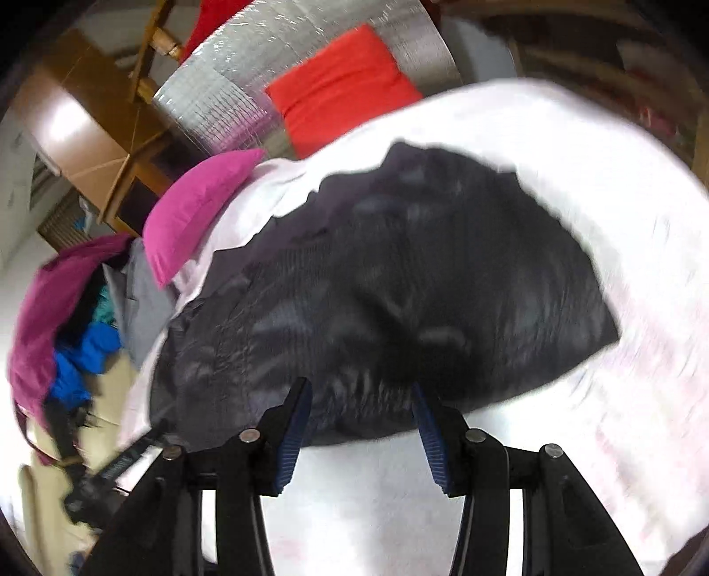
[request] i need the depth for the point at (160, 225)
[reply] Its depth is about 52.5 centimeters.
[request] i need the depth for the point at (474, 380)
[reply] Its depth is about 13.8 centimeters.
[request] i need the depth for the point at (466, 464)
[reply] Its depth is about 6.6 centimeters.
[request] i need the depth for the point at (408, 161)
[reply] Its depth is about 25.9 centimeters.
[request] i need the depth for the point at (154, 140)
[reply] Its depth is about 69.3 centimeters.
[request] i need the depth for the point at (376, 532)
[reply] Its depth is about 14.2 centimeters.
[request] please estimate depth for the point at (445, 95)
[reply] 45.7 centimeters or so.
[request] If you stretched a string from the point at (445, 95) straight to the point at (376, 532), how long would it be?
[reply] That's roughly 74.4 centimeters.
